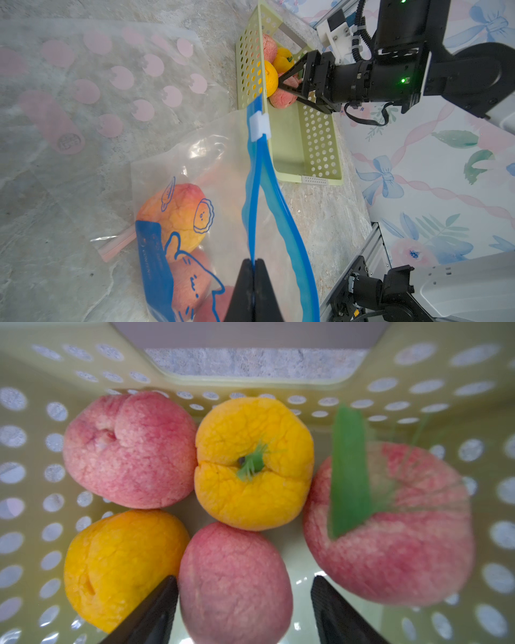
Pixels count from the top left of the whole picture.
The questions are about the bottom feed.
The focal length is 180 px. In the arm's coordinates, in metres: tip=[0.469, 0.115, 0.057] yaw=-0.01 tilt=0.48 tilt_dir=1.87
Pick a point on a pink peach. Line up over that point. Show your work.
Pink peach: pixel (234, 581)
Where the gripper would land: (247, 586)
Error right in the picture ≈ -0.001 m
Error up in the picture ≈ 0.013 m
Picture right, in the arm's axes = (cos(yaw), sin(yaw)) = (cos(-0.01), sin(-0.01)) = (1.000, -0.010)
Picture up, in the arm's axes = (-sin(yaw), cos(yaw)) = (0.010, 1.000)
Move = error right × picture right + error up × picture up = -0.001 × (1.000, -0.010) + 0.013 × (0.010, 1.000) = (-0.001, 0.013) m
New position = tip + move = (0.469, 0.115) + (-0.001, 0.013) = (0.468, 0.128) m
Distance to move = √((-0.001)² + 0.013²) = 0.013 m
Lined up to begin with (within 0.02 m)? 0.013 < 0.02, so yes
